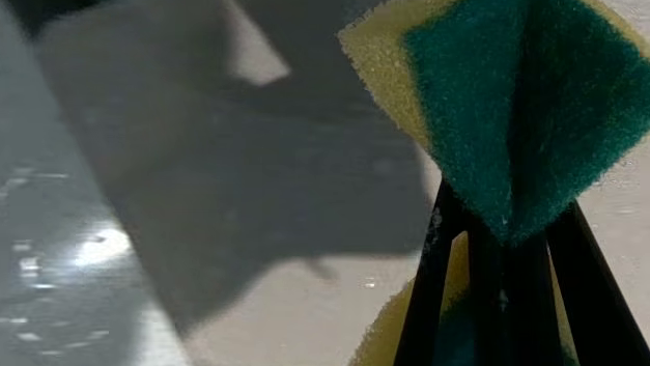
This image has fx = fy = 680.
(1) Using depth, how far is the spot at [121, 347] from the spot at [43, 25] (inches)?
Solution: 6.4 inches
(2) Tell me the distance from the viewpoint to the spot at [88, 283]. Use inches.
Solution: 13.9 inches
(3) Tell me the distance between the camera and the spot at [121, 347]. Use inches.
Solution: 14.1 inches
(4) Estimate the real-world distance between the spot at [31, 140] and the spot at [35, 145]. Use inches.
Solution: 0.1 inches
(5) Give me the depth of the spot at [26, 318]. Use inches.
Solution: 13.8 inches
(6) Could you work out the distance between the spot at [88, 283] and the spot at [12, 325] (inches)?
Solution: 1.5 inches
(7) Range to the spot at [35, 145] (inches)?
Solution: 13.5 inches
